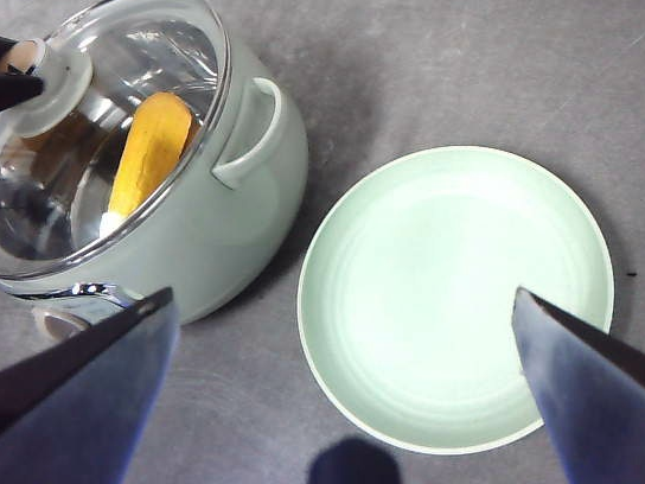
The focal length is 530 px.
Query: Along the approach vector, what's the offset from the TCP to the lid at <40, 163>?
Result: Still 30.0 centimeters.
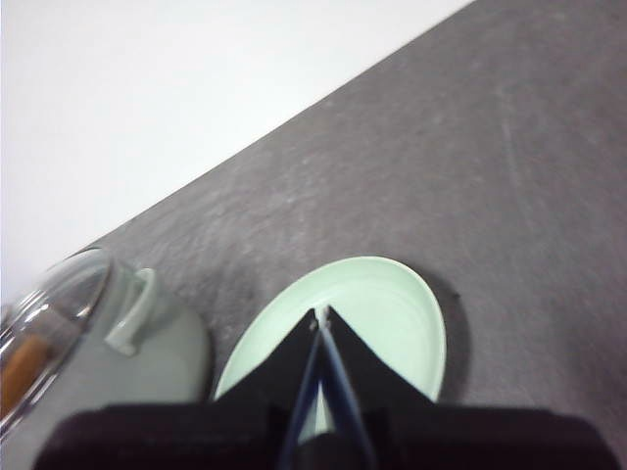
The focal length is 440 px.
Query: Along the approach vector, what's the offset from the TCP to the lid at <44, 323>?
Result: Still 28.3 centimeters.
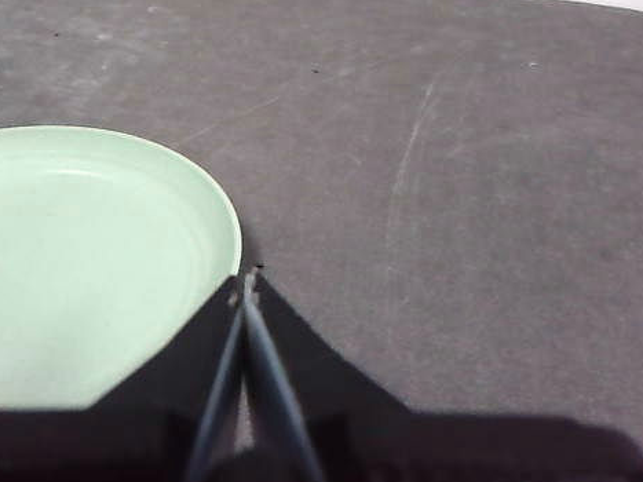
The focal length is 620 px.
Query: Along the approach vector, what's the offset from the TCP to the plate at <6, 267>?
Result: Still 14.4 centimeters.
